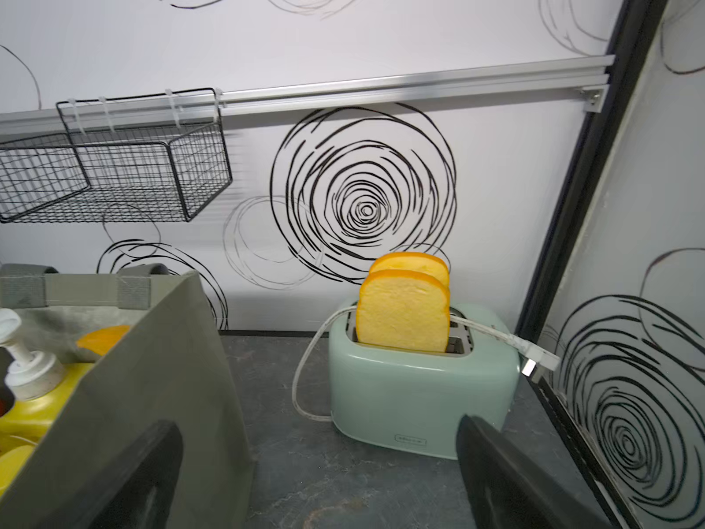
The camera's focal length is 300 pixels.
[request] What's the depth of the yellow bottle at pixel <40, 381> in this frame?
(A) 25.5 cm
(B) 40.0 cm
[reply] A
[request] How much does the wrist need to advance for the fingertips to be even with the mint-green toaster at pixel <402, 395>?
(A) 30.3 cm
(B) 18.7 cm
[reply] B
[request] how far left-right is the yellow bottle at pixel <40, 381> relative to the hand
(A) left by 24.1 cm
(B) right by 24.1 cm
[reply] A
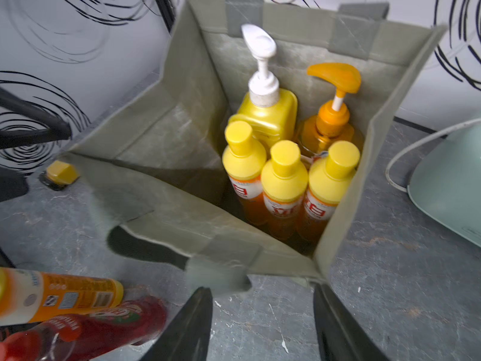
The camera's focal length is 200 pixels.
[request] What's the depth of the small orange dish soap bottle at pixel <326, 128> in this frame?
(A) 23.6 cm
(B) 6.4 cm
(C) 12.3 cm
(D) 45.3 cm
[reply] A
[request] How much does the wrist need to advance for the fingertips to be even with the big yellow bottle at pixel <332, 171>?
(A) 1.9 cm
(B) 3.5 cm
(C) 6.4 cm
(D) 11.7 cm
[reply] D
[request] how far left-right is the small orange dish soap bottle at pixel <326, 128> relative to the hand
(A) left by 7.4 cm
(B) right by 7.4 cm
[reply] B
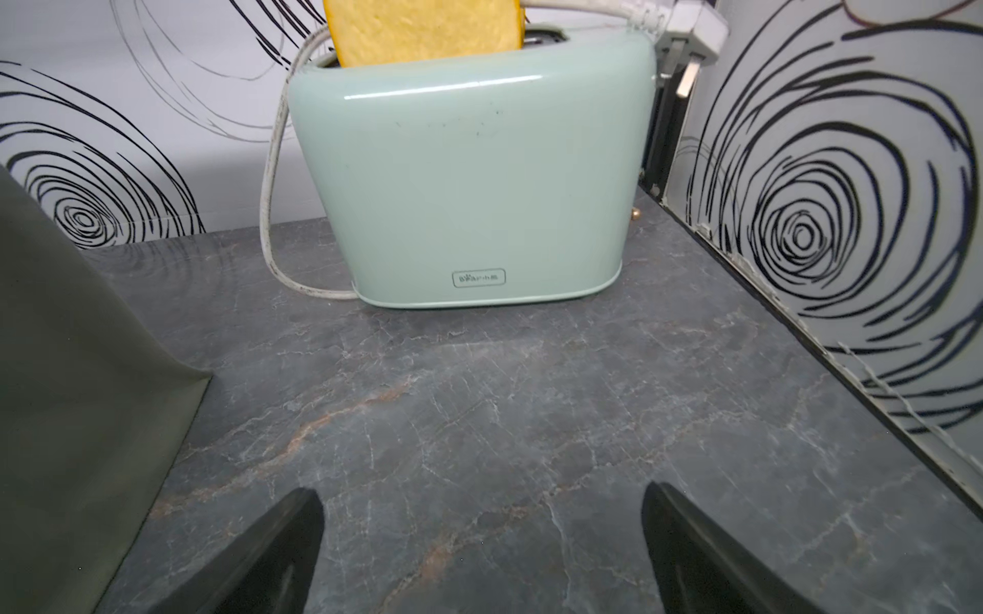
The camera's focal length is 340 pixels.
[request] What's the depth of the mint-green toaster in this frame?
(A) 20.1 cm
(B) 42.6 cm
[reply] A
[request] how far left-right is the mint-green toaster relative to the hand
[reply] left by 0.7 cm
